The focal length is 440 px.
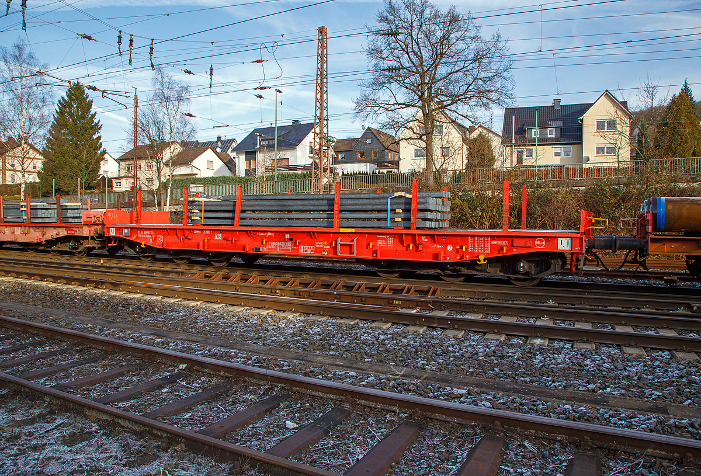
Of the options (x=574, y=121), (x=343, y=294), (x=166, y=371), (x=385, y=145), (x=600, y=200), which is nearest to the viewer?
(x=166, y=371)

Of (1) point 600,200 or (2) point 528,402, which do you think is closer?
(2) point 528,402

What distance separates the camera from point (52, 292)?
995cm

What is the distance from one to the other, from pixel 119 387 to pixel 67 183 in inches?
1943

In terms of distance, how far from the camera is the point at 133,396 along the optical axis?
14.0ft

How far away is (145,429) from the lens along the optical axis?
3.54 metres

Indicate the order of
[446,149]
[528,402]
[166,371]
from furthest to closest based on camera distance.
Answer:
1. [446,149]
2. [166,371]
3. [528,402]

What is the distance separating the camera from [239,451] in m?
3.10

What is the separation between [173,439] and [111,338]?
3.10 m

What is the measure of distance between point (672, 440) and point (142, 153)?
57.1m

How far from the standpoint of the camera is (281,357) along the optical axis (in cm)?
539

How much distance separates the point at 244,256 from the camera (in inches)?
501

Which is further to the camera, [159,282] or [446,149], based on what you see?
[446,149]

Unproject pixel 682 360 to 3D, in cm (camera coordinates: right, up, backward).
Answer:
(403, -148, -530)

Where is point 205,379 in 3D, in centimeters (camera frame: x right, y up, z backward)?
(-157, -153, -471)

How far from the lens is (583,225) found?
8.45m

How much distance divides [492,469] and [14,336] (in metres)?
6.83

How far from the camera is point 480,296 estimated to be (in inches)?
342

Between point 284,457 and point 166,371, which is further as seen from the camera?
point 166,371

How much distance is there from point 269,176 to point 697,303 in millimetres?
34618

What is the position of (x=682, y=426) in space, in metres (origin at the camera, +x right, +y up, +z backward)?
(2.73, -1.55, -3.59)

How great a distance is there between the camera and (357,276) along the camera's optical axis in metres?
10.4

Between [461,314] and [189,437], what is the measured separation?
17.2ft
